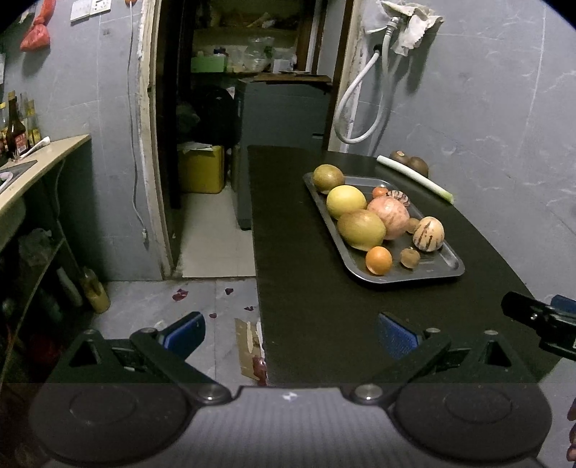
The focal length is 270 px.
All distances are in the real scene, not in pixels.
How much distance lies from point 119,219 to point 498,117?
4.269ft

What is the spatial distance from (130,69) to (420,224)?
3.124 ft

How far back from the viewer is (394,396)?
55mm

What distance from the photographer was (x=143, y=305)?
1081 mm

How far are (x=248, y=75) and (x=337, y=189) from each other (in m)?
1.850

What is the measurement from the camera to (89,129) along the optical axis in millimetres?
687

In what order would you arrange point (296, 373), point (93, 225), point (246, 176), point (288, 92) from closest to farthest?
point (296, 373) < point (93, 225) < point (288, 92) < point (246, 176)

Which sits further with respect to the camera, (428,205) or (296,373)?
(428,205)

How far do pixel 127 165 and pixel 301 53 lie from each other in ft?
5.113

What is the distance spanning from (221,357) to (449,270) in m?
0.883

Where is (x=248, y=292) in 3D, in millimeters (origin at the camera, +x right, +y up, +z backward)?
(-210, -199, -1233)

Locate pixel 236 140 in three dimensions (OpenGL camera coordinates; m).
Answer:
(-0.318, 0.612, -1.394)

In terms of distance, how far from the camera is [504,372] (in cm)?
5.6

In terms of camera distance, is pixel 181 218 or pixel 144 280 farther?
pixel 181 218

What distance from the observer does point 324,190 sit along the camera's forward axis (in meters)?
0.458

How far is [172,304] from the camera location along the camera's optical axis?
1.114 m

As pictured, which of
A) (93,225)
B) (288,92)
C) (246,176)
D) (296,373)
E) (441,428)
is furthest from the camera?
(246,176)

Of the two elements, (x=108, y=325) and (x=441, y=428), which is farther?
(x=108, y=325)

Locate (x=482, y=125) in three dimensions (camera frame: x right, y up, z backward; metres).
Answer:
(0.423, 0.277, -0.438)

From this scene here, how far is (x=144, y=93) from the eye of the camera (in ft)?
2.266

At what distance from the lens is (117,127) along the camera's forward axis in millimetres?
724

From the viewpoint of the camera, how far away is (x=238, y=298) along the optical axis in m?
1.191

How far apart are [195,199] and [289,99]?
992mm
